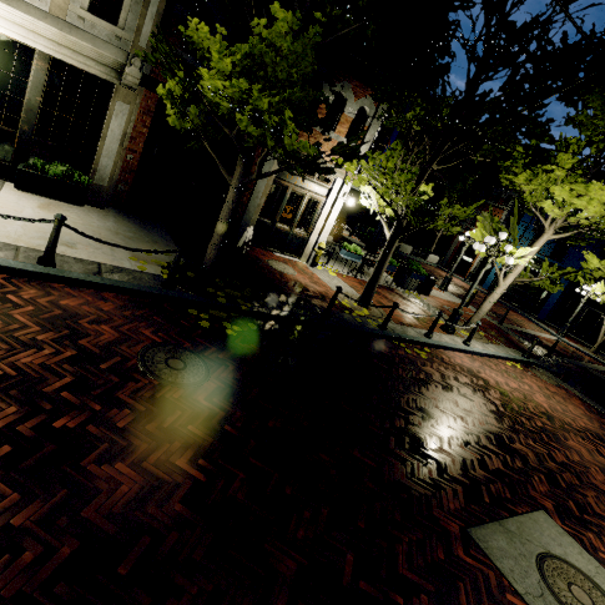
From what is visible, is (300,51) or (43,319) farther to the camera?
(300,51)

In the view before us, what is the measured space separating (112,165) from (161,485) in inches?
333

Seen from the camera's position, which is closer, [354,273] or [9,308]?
[9,308]

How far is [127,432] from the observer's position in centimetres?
421

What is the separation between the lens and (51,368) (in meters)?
4.53

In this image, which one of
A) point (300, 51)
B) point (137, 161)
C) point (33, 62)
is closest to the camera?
point (300, 51)

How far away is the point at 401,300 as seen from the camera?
50.9 feet

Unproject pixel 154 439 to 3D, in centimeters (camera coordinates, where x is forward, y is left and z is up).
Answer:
(428, 158, -144)

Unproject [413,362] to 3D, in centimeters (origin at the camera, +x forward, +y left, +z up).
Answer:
(1001, -272, -144)

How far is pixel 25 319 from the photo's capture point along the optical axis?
16.7 ft

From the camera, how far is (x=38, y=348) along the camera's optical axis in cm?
472

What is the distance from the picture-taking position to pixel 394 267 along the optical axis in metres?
16.0

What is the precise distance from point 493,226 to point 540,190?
2.65 metres

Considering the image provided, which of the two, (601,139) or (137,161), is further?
(601,139)

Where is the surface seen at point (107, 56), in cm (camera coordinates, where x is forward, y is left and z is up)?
(833, 429, 542)

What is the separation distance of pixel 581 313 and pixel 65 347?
109 feet

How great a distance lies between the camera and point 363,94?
1223cm

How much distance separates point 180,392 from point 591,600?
5.49 metres

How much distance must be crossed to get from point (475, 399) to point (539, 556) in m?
4.39

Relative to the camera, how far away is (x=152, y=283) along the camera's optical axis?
7329mm

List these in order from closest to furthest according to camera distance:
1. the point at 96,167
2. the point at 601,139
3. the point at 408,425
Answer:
1. the point at 408,425
2. the point at 96,167
3. the point at 601,139

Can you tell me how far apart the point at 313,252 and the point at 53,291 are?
367 inches

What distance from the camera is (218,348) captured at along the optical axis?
6.55 m
